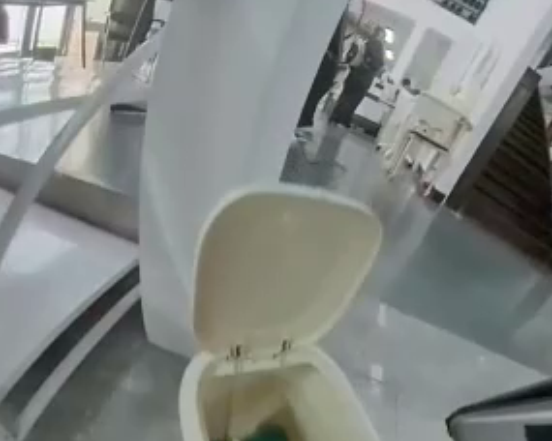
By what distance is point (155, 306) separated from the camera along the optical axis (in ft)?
2.451

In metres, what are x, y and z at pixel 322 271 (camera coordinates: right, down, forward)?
(0.051, 0.057, 0.329)

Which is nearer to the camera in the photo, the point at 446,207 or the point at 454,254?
the point at 454,254

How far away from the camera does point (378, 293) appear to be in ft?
2.524

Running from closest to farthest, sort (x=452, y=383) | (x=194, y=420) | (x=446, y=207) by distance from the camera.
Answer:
(x=194, y=420)
(x=452, y=383)
(x=446, y=207)

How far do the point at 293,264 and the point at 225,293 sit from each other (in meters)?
0.077

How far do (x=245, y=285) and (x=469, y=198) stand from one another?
263.4 centimetres

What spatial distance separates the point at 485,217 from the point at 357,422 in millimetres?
2598

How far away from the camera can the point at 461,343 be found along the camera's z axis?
67.2cm

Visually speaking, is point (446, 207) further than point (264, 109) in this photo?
Yes

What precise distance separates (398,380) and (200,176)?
2.639ft

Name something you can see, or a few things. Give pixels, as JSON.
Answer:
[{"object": "bin", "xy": [283, 420]}]

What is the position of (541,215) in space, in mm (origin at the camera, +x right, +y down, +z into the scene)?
(2698, -273, 2326)

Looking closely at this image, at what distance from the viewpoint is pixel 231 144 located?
53.9cm

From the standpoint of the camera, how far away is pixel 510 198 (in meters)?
2.381

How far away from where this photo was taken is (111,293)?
31.42 inches

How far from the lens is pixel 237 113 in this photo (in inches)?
20.32

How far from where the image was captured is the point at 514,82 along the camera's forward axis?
174.1 cm
